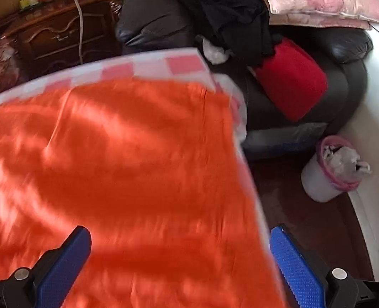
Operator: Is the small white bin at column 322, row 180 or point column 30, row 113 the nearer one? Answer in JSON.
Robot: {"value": "point column 30, row 113"}
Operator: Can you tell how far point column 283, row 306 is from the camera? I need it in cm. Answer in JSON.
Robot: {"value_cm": 15.4}
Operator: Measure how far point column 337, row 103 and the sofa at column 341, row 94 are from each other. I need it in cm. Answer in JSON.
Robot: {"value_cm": 3.7}
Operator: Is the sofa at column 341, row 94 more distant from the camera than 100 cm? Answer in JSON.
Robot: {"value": false}
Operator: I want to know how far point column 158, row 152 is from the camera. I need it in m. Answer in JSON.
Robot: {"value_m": 0.231}
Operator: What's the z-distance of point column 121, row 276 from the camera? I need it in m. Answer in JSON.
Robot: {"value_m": 0.164}
